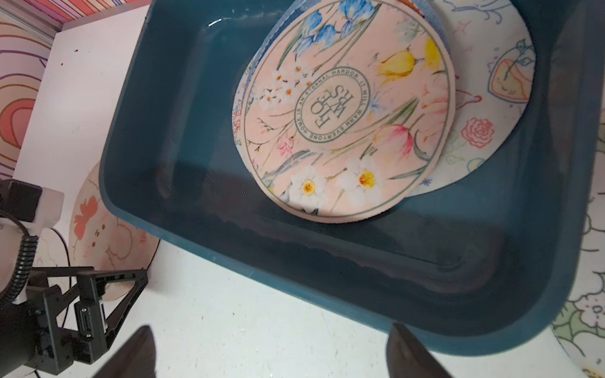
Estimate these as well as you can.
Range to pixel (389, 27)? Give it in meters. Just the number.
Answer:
0.243
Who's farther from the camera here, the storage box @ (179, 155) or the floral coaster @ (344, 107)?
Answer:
storage box
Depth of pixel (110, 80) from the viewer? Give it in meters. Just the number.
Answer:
0.441
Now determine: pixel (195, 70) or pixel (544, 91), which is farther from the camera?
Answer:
pixel (195, 70)
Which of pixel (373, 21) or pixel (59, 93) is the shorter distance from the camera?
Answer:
pixel (373, 21)
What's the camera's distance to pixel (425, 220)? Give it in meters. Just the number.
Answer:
0.240
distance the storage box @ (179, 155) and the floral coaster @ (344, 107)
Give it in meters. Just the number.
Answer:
0.197
